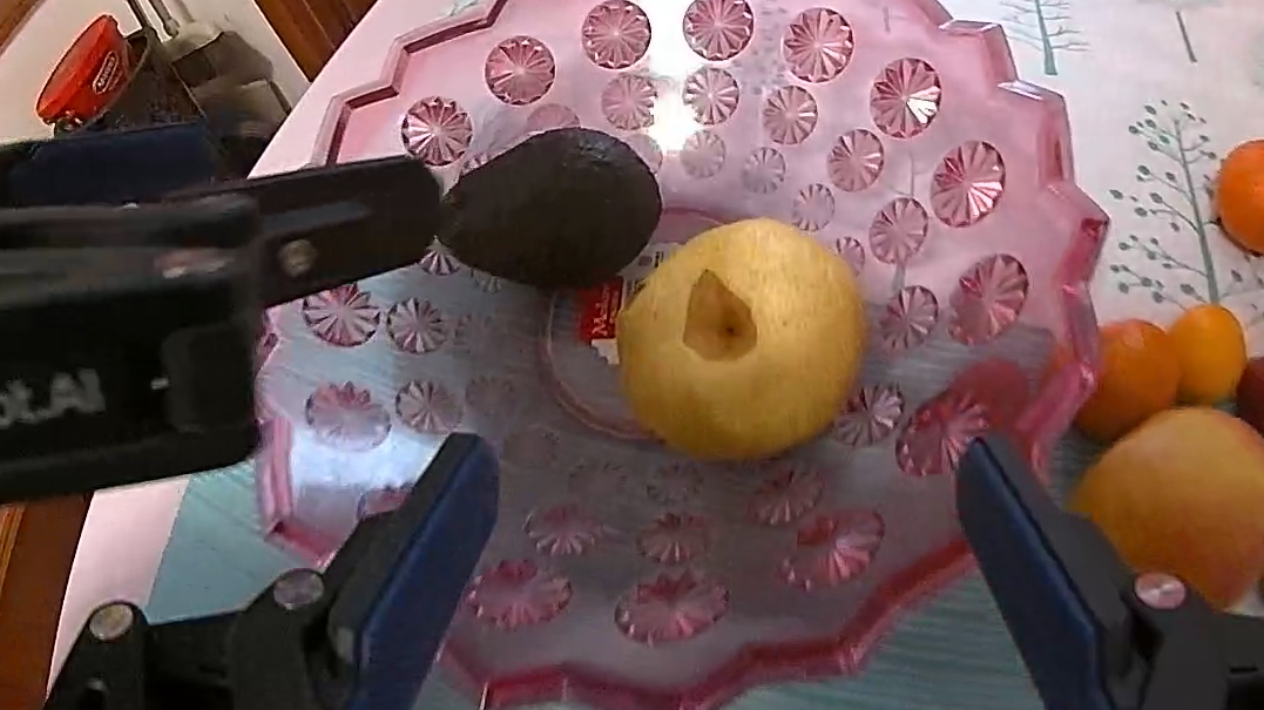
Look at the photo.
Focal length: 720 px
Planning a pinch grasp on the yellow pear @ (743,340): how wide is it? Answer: Approximately 6.4 centimetres.
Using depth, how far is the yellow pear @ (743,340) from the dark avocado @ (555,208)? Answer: roughly 8.5 centimetres
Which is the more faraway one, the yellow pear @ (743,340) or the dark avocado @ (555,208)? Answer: the dark avocado
